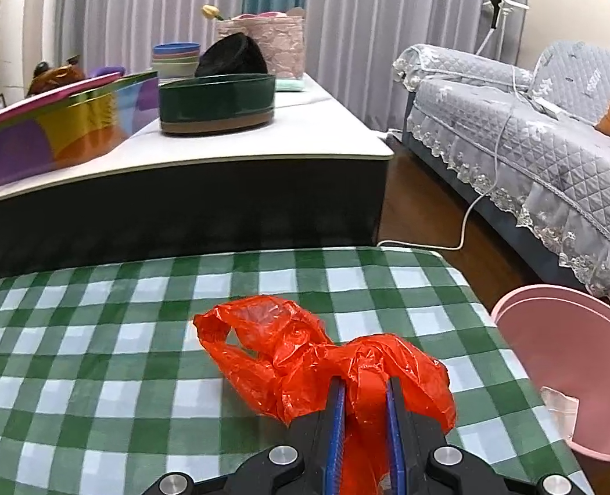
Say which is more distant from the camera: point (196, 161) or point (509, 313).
point (509, 313)

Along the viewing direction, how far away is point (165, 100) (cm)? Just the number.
35.6

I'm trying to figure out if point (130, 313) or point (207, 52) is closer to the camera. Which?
point (130, 313)

